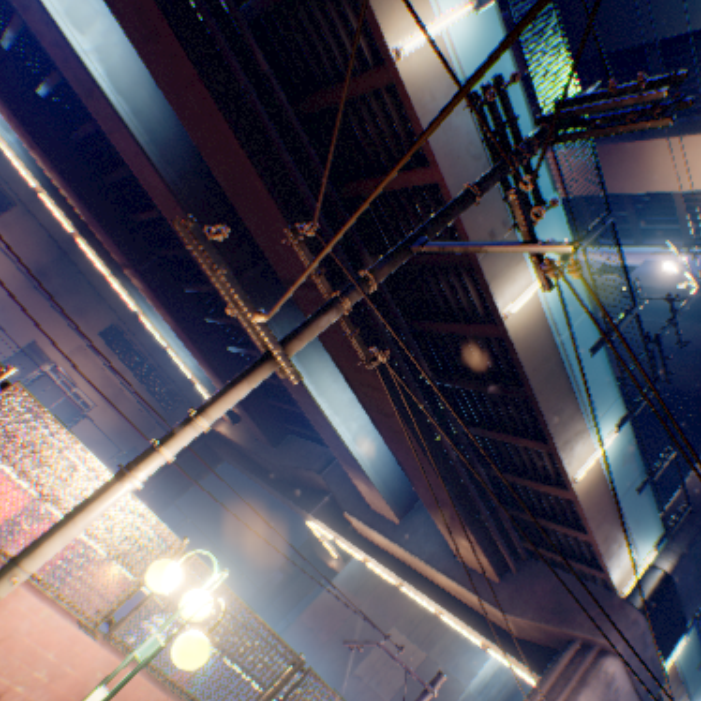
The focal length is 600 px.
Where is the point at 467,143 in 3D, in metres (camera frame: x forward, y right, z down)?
(10.97, 2.15, -3.65)

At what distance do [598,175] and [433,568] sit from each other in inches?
546

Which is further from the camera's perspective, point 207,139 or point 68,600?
point 207,139

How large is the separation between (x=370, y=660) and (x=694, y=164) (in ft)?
90.2

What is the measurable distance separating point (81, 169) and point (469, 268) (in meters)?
19.8

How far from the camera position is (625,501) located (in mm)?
15519

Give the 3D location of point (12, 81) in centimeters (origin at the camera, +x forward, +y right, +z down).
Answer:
(2482, -1234, -978)

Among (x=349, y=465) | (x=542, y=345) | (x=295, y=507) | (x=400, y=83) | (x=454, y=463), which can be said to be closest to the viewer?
(x=400, y=83)

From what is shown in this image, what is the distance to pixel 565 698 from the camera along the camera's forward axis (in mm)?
14924

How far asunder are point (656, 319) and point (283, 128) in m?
21.7

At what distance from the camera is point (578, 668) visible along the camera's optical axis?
1515cm

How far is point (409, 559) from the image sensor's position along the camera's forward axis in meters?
22.1

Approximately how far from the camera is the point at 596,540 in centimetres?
1511

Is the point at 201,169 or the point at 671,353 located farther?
the point at 671,353

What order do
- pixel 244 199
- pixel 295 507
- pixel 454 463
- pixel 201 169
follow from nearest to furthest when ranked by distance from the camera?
pixel 244 199
pixel 454 463
pixel 201 169
pixel 295 507

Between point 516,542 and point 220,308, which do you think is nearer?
point 516,542

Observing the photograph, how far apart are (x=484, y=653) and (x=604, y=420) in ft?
60.5

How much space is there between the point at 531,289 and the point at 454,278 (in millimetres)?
1644

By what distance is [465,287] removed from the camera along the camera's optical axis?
42.4 feet

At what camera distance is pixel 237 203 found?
14.4 m

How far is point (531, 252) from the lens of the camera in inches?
211

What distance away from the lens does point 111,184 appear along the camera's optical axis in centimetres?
2693

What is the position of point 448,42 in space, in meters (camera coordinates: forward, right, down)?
(10.47, 1.71, -5.10)
